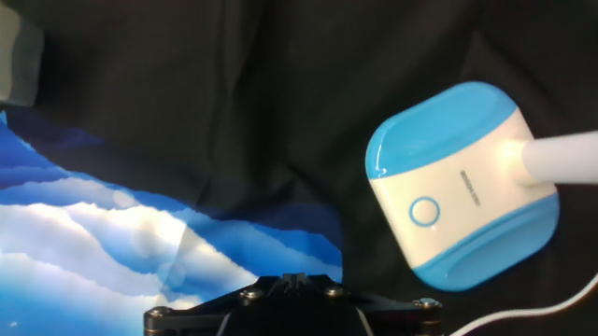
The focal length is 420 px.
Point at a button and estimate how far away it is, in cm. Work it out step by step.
Location: (424, 211)
Endpoints: (414, 201), (435, 222)
Size in the image = √((435 − 414)² + (222 − 201)²) = 30 px
Actual size ≈ 2.5 cm
Distance = focal length × actual size ÷ size in the image = 420 × 2.5 ÷ 30 = 35.0 cm
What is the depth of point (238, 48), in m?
0.38
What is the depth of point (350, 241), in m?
0.40
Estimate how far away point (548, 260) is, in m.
0.42
